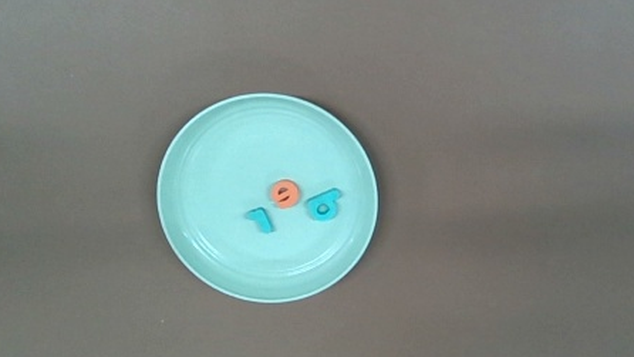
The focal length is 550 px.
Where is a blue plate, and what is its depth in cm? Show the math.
Position in the image: (267, 194)
Edge pixels: (158, 198), (377, 198)
Size in pixels = 377 − 158 = 219 px
Real size ≈ 19.8 cm
Depth = focal length × real size / size in pixels = 550 × 19.8 / 219 = 49.7 cm
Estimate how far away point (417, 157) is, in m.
0.515
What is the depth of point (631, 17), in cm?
48.2
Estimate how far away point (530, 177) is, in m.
0.522
